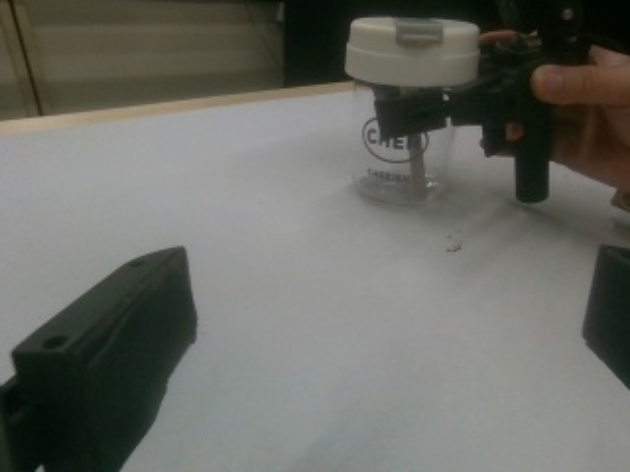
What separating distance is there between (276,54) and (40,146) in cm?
164.1

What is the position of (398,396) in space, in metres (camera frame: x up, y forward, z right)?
(-0.064, 0.169, 0.034)

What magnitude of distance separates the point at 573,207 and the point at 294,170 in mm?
227

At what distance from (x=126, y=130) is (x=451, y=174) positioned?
0.938ft

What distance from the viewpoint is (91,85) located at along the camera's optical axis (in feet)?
4.777

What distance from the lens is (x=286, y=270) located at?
0.769 feet

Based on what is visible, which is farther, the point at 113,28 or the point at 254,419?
the point at 113,28

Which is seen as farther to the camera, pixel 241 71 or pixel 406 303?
pixel 241 71

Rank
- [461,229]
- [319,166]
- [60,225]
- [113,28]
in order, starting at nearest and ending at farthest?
[60,225], [461,229], [319,166], [113,28]

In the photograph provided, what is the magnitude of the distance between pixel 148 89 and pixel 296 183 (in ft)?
4.850

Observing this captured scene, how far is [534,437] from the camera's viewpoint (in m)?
0.156

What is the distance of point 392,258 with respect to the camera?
251mm

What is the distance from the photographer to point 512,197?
0.333 metres

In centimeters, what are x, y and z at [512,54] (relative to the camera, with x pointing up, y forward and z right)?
(10.8, 24.5, 11.8)

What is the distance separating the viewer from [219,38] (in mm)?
1633

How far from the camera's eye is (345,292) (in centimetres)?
22.2

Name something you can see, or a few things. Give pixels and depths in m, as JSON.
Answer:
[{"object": "white lid", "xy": [412, 50], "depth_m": 0.237}, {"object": "jar", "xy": [408, 148], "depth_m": 0.268}]

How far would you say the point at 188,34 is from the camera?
1.561 meters
